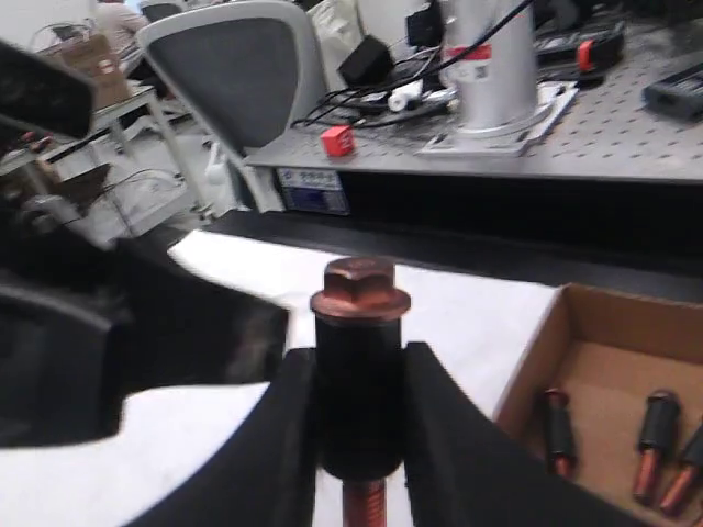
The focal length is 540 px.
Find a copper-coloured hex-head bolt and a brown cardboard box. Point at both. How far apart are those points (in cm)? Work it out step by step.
Copper-coloured hex-head bolt: at (359, 293), depth ~ 10.5 cm
Brown cardboard box: at (91, 57), depth ~ 209.6 cm
Offset in the image plane ~ 125.0 cm
Depth offset = 209.6 - 10.5 = 199.1 cm
Total distance = sqrt(offset in the image plane**2 + depth offset**2) = sqrt(125.0**2 + 199.1**2) = 235.1 cm
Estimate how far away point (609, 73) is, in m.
0.673
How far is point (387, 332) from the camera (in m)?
0.105
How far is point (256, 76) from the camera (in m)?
1.173
